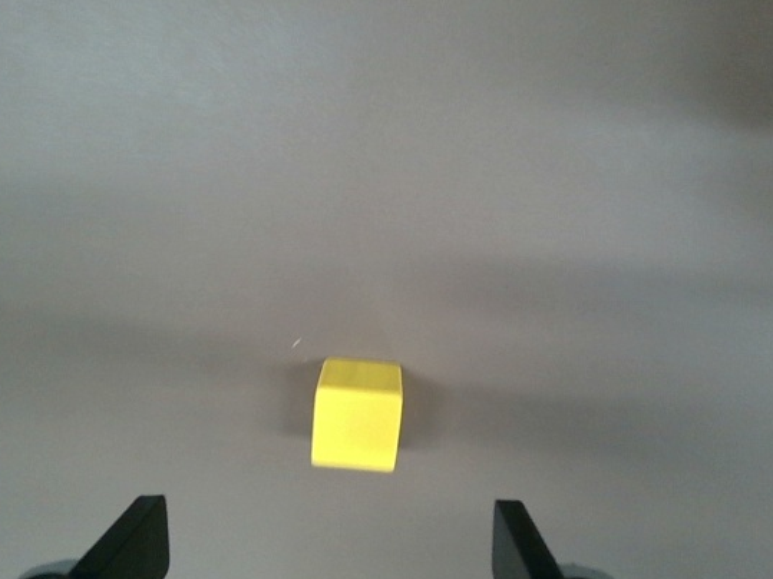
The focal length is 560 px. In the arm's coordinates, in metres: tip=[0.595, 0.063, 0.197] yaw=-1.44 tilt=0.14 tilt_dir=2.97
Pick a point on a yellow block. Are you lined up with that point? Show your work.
Yellow block: at (360, 394)
Going straight down, the gripper lands at: (364, 330)
Offset right in the picture ≈ 0.000 m
Offset up in the picture ≈ -0.023 m
Picture right, in the arm's axes = (cos(yaw), sin(yaw)) = (cos(-1.44), sin(-1.44)) = (0.130, -0.991)
Picture up, in the arm's axes = (-sin(yaw), cos(yaw)) = (0.991, 0.130)
Move = offset right × picture right + offset up × picture up = 0.000 × (0.130, -0.991) + (-0.023) × (0.991, 0.130) = (-0.023, -0.003) m
Goal = tip + move = (0.595, 0.063) + (-0.023, -0.003) = (0.572, 0.060) m
Distance to move = √((-0.023)² + (-0.003)²) = 0.023 m
Lined up (within 0.02 m)? 0.023 ≥ 0.02, so no
